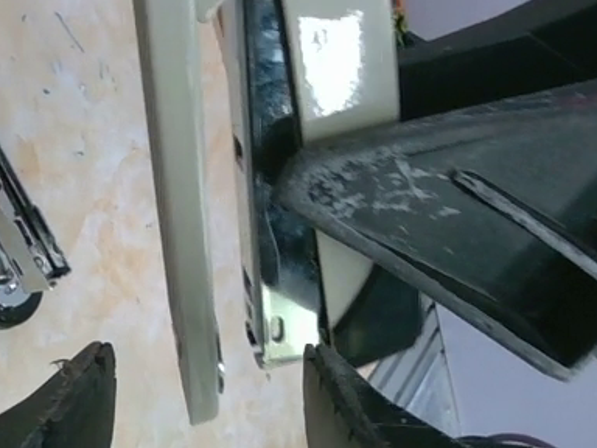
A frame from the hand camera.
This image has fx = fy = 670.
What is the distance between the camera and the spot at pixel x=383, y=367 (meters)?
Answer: 0.652 meters
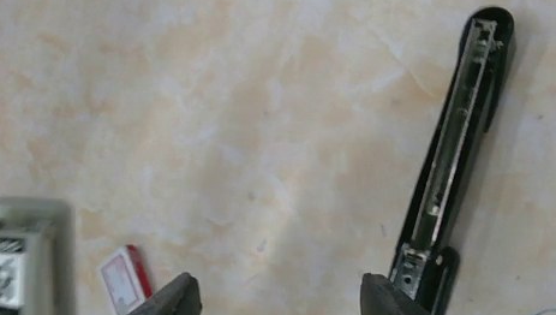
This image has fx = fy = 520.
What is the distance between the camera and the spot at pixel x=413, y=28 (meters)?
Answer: 0.345 meters
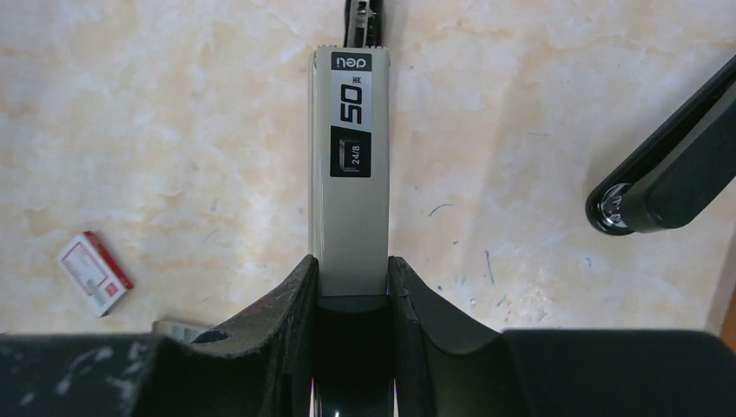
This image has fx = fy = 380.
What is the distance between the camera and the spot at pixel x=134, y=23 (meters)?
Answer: 0.334 meters
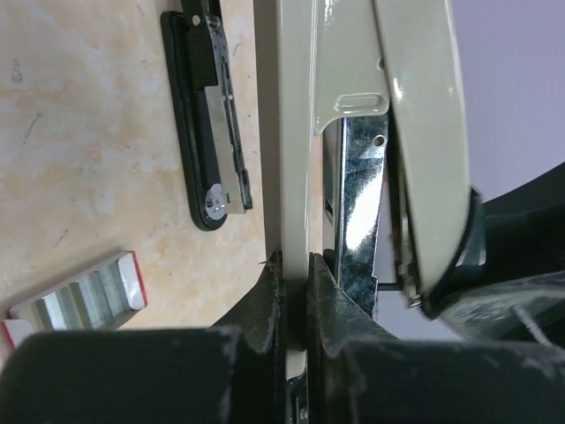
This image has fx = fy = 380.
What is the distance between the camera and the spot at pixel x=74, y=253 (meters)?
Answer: 0.211 meters
